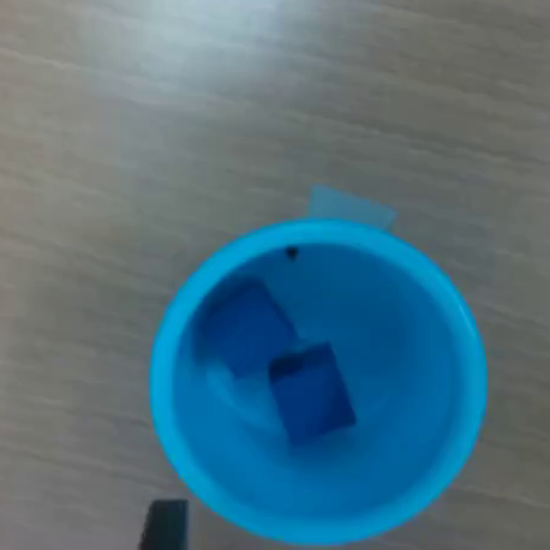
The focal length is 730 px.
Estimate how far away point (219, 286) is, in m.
0.27
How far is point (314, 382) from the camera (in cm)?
26.6
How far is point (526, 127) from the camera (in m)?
0.28
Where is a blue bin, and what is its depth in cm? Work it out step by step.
Location: (175, 370)
Endpoints: (191, 492), (442, 273)
Apparent size = √((442 - 191)² + (492 - 273)²) = 333 px
True size ≈ 9.9 cm
Distance from the camera = focal length · true size / apparent size = 730 · 9.9 / 333 = 21.7 cm
